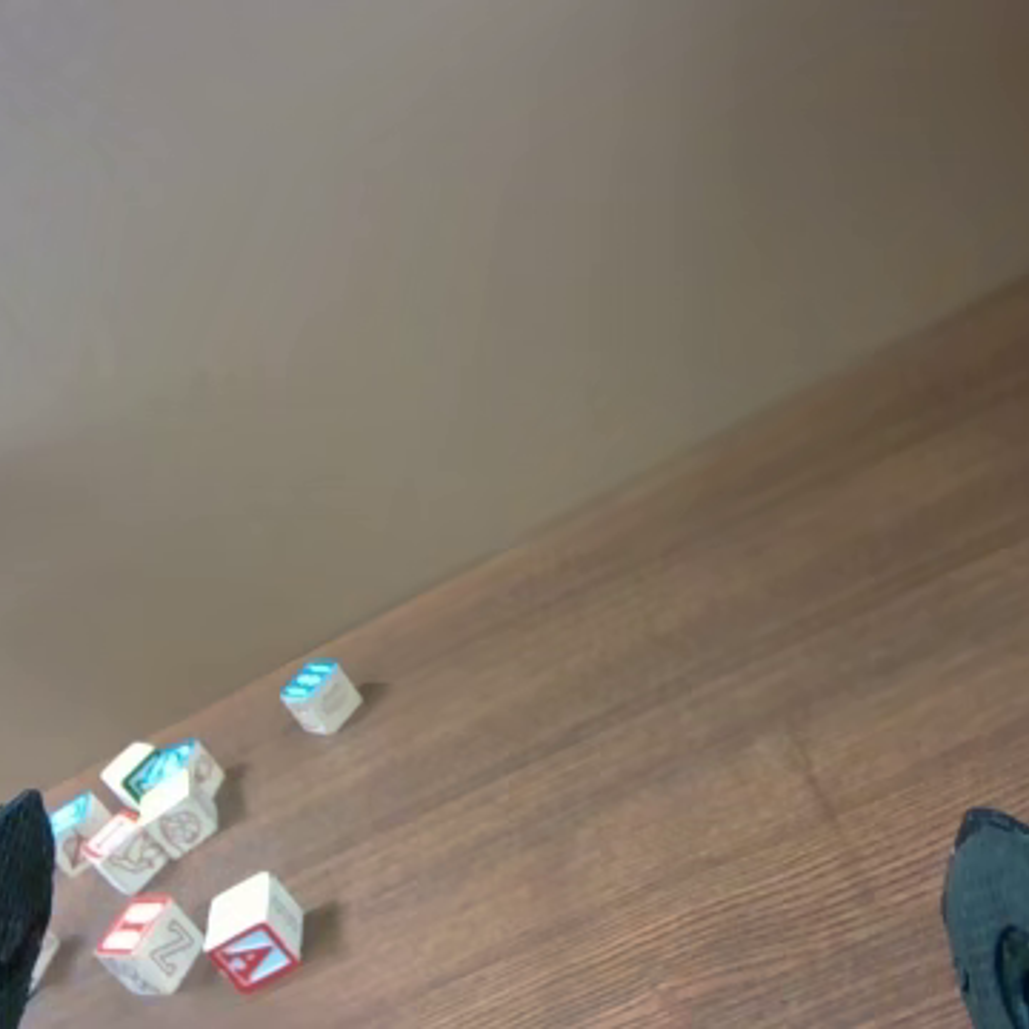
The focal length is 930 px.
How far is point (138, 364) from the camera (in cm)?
57.9
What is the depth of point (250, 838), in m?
0.489
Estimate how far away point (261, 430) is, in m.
0.602
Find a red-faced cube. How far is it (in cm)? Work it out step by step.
Location: (258, 918)
Edges: (210, 956), (299, 911)
Apparent size = √((299 − 210)² + (956 − 911)²) = 100 px
True size ≈ 3.9 cm
Distance from the camera = focal length × true size / apparent size = 930 × 3.9 / 100 = 36.3 cm
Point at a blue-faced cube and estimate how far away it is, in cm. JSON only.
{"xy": [321, 698], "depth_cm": 53.9}
